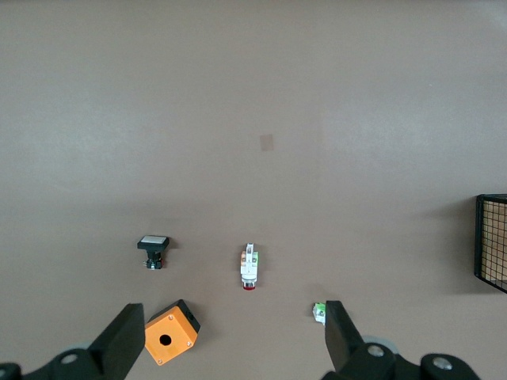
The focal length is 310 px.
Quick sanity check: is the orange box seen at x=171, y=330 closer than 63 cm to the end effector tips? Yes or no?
yes
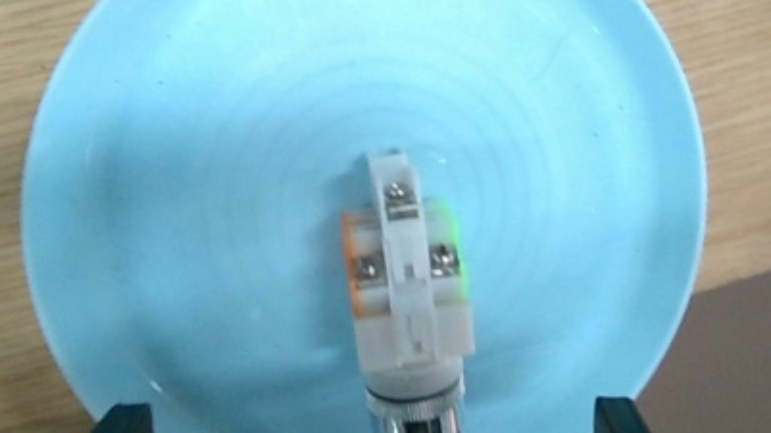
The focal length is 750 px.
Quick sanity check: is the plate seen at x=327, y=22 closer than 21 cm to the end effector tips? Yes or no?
yes
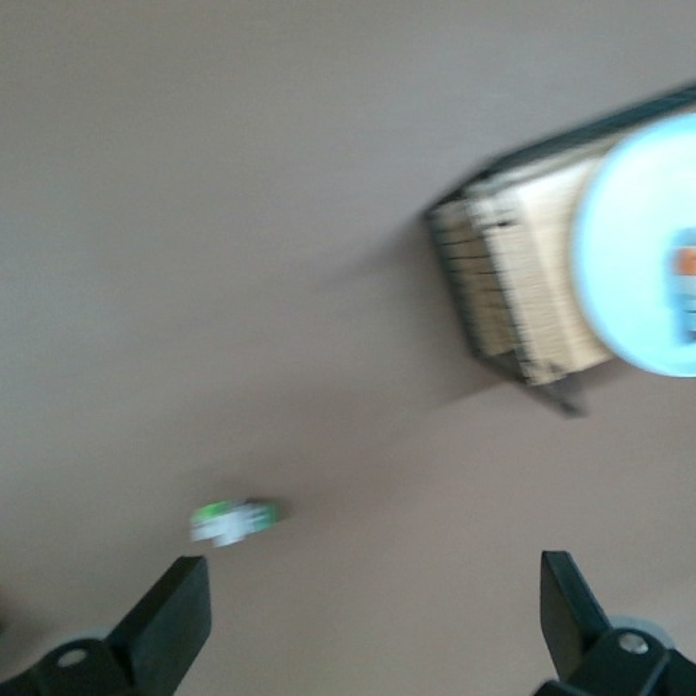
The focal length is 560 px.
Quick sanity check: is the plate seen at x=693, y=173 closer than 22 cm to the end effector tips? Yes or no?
no
